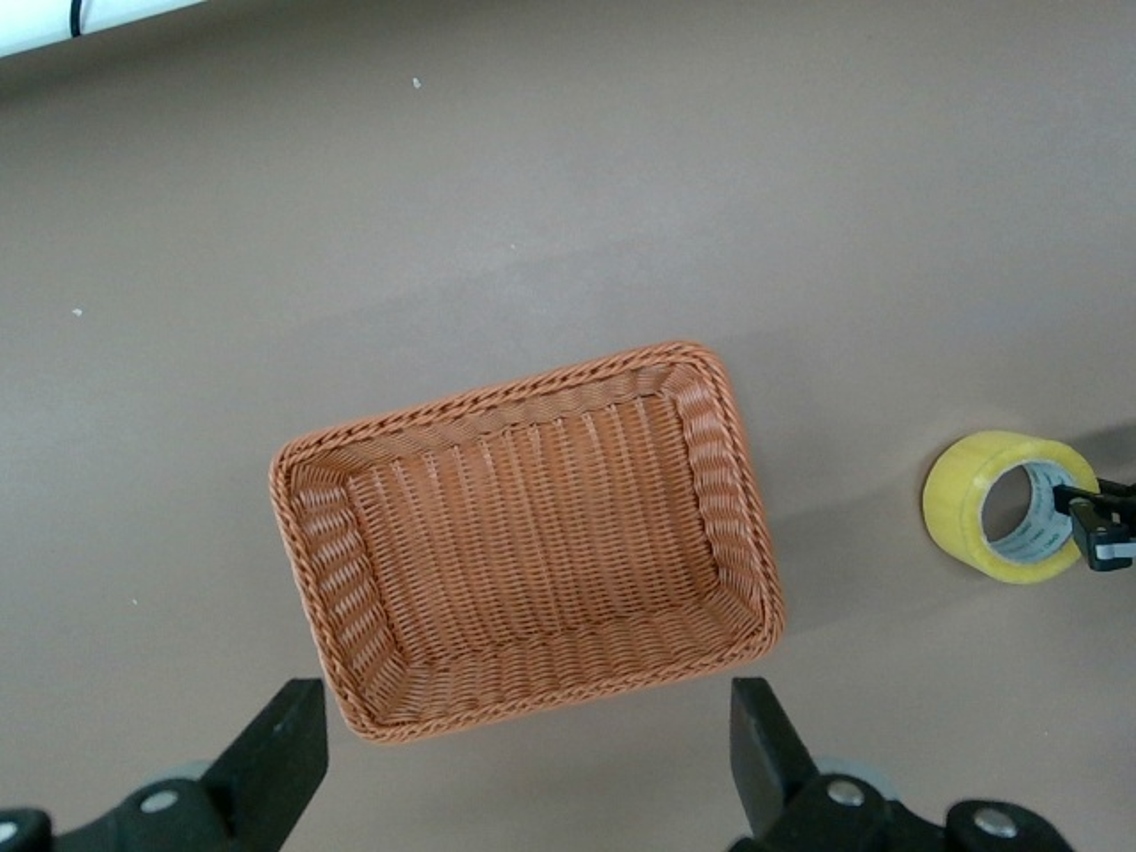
If the camera had to dodge the tape, which way should it dodge, left or right?
Answer: left
If this photo were rotated 90 degrees counterclockwise, would the tape end up nearer the top or bottom?
Answer: top
